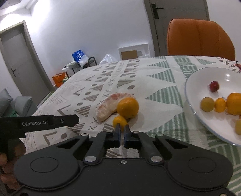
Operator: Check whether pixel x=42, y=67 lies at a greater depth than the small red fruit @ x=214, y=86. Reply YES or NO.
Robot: YES
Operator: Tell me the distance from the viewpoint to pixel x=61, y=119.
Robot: approximately 13.5 centimetres
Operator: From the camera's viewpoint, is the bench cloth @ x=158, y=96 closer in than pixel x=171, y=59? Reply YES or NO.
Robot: YES
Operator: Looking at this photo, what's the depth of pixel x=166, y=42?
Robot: approximately 133.9 centimetres
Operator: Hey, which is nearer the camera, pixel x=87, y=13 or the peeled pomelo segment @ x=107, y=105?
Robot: the peeled pomelo segment @ x=107, y=105
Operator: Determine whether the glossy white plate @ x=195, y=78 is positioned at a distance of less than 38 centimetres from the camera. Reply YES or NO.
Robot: YES
